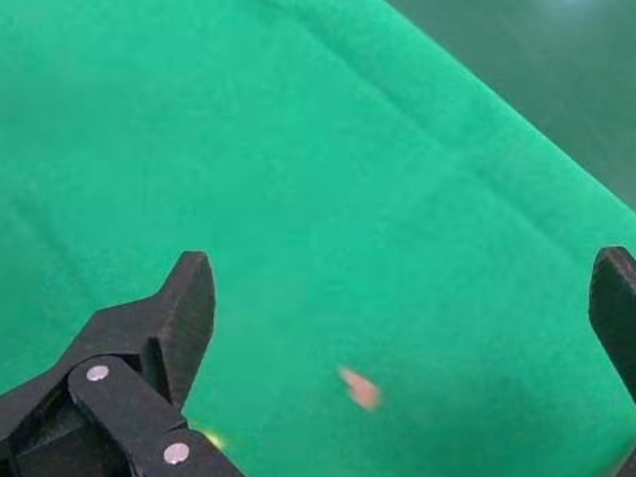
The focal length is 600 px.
the spot at 244,182 vs the spot at 575,361 nearer: The spot at 575,361.
the spot at 440,407 vs the spot at 211,55 nearer: The spot at 440,407.
d(the spot at 440,407, the spot at 575,361): 4.6 inches.
estimated depth of the spot at 364,466: 18.6 inches.
the spot at 375,379 distance to camera: 19.5 inches.
